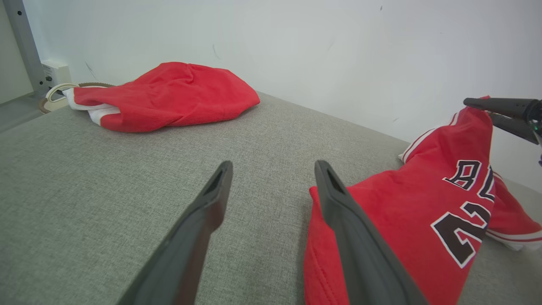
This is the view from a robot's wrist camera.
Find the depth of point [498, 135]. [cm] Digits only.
55.7
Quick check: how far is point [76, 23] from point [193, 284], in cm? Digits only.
87.2
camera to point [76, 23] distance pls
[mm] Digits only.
592
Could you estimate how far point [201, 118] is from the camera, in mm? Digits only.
263
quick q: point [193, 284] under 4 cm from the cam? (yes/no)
No.
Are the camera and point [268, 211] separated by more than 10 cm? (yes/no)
Yes.
